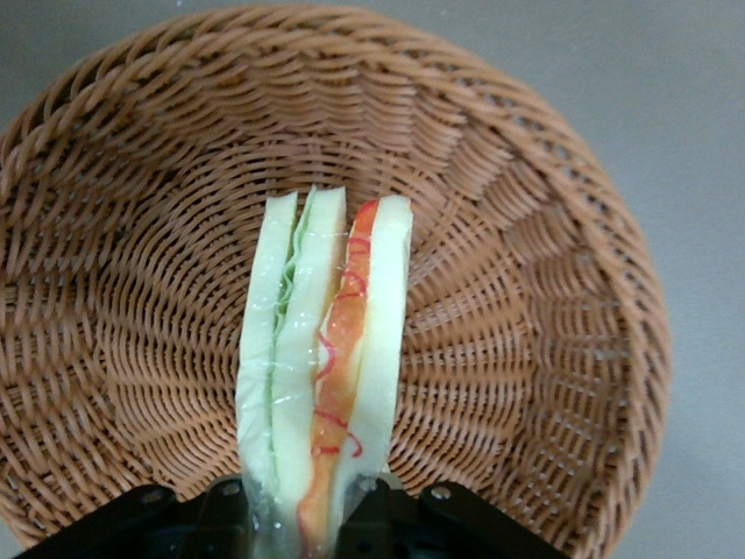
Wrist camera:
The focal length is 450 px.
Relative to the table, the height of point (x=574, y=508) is 5.0cm.
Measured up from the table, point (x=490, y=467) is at 1.5cm.
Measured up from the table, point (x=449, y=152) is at 3.3cm.
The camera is 22.0cm above the table.
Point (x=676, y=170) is 0.0cm above the table.
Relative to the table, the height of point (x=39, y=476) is 4.1cm.
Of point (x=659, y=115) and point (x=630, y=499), point (x=630, y=499) is higher.
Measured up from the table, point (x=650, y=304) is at 6.0cm.
